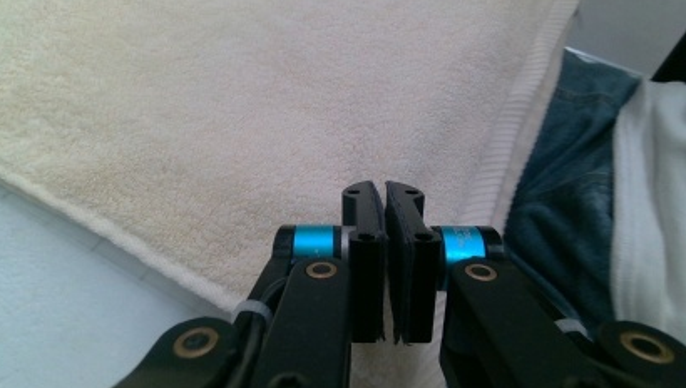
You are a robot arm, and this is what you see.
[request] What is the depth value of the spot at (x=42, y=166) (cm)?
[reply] 15.3
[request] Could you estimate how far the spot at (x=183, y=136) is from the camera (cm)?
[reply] 16.5
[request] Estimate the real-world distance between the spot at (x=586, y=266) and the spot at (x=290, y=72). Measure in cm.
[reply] 19.9
